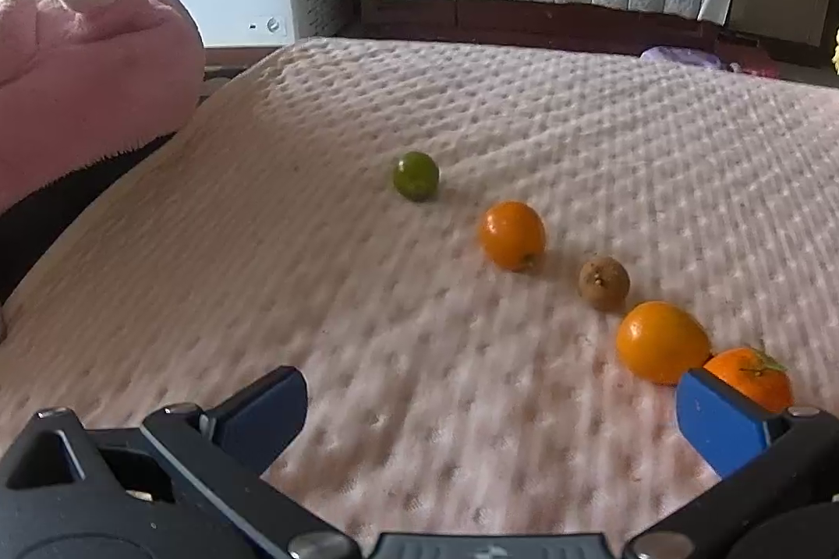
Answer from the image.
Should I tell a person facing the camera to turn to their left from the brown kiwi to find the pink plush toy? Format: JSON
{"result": "no"}

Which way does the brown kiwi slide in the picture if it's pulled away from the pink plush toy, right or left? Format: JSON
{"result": "right"}

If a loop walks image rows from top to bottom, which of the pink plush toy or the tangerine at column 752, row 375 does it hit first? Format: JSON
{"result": "the pink plush toy"}

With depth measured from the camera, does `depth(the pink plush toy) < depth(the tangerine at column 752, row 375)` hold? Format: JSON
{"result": "no"}

